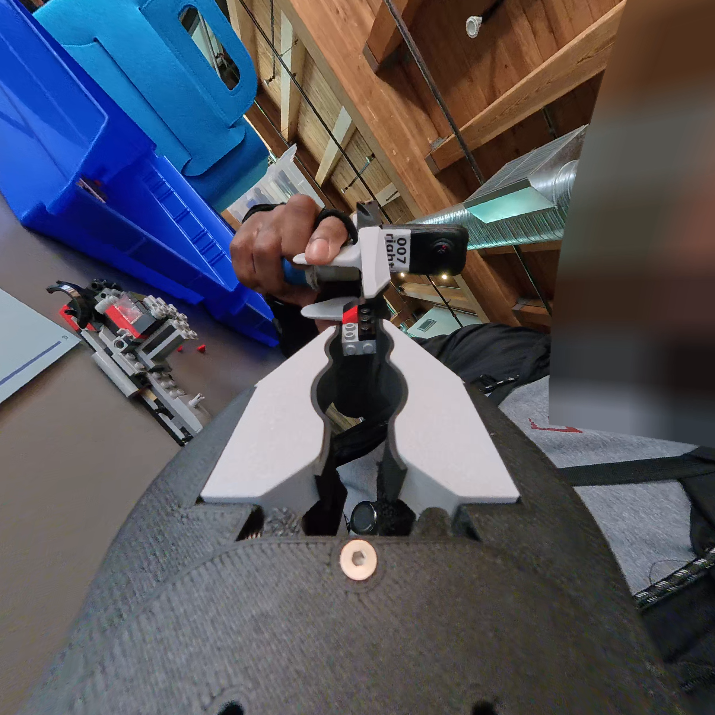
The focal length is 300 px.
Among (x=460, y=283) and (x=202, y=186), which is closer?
(x=202, y=186)

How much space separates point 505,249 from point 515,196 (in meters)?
1.810

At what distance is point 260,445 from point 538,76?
10.115ft

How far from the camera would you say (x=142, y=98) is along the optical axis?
1.627 feet

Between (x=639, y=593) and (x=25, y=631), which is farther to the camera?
(x=639, y=593)

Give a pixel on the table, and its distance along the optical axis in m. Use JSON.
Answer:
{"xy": [77, 464], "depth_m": 0.129}

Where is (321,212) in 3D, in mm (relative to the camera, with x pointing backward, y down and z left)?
(-222, -107, 27)

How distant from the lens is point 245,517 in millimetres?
60

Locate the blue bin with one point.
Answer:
[97, 155]

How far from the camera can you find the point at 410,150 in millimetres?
3659

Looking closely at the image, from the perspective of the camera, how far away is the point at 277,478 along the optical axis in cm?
6.7

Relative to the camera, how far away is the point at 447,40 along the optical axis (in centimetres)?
270.5

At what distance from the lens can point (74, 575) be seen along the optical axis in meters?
0.101

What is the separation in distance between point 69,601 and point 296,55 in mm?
6363

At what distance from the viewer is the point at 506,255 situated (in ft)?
13.102

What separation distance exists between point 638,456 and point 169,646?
312mm

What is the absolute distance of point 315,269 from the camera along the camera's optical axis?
0.742ft

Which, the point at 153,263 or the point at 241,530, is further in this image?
the point at 153,263

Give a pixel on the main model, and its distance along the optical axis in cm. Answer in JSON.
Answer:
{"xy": [135, 348], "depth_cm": 18.8}

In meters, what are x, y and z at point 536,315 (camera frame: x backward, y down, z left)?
(-4.045, -0.560, -2.418)
